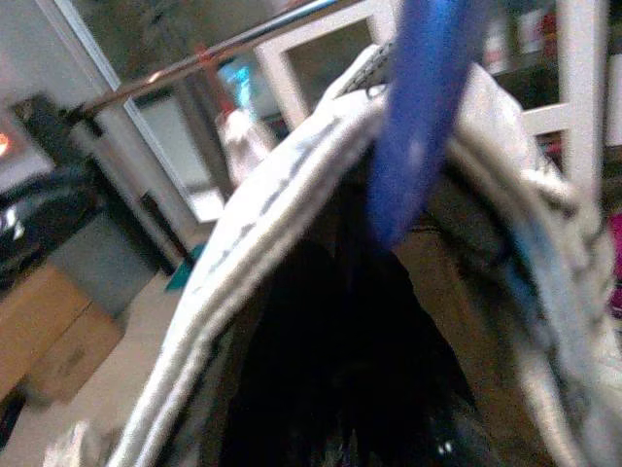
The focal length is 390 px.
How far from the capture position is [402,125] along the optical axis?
0.060m

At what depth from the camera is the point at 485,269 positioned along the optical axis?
2.67 inches

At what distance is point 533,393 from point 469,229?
0.029 m

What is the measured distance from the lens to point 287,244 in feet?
0.199

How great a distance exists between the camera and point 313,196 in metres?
0.061

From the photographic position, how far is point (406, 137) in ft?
0.199

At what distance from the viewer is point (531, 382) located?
6.5 centimetres

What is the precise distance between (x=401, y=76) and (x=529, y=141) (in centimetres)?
4.5

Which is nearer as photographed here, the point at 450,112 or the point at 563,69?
the point at 450,112

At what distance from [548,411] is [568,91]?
0.984 m

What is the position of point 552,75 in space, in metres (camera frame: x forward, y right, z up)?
(0.854, 0.532, 0.334)

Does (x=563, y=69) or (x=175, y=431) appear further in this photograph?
(x=563, y=69)

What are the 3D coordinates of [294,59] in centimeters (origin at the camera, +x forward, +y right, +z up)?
(96.3, -3.9, 41.3)

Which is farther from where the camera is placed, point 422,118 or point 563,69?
point 563,69

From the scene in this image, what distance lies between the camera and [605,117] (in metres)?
0.857

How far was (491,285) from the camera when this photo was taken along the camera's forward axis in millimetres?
70

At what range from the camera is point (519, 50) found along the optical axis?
2.856ft

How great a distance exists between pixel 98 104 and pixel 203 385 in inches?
24.85

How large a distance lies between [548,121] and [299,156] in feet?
3.311

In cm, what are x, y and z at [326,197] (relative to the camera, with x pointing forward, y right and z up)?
(6.3, 0.2, 0.5)
